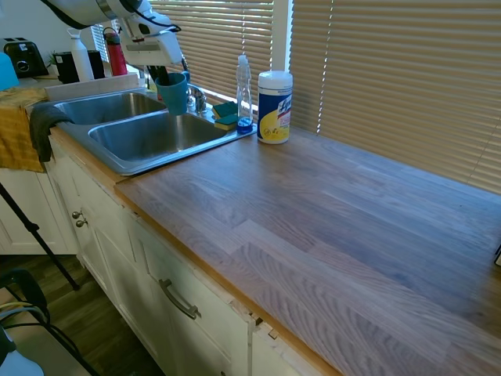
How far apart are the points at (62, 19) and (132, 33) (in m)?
0.150
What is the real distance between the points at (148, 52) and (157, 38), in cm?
7.4
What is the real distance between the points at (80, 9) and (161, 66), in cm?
22.5
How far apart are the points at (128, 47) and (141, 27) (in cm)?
12.5
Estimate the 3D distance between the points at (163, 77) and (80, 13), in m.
0.240
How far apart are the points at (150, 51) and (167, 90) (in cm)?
11.7
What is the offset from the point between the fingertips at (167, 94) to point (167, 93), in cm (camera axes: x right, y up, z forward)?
0.3, -0.1, -1.2
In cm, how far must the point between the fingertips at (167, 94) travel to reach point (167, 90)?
1.7
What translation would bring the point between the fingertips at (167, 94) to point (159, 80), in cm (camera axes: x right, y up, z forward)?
-1.1, 2.7, -4.0
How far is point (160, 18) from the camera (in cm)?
73.3
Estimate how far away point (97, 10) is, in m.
0.637
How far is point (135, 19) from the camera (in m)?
0.724
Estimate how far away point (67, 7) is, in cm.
62.4
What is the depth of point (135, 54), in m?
0.823
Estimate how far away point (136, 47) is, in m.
0.807
